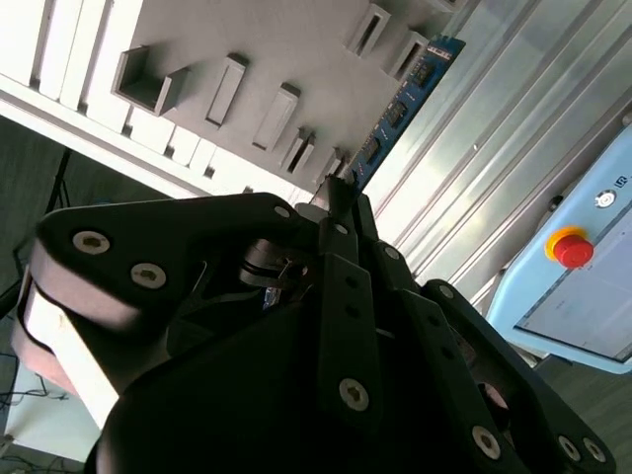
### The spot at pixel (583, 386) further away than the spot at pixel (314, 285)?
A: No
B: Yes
B

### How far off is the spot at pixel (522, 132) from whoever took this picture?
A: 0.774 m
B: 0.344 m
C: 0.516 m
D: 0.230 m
B

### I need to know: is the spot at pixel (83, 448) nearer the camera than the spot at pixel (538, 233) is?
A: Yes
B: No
B

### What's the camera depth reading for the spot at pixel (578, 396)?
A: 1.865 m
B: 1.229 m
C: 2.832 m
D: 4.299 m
A

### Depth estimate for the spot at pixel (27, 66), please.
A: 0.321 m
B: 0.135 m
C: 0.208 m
A

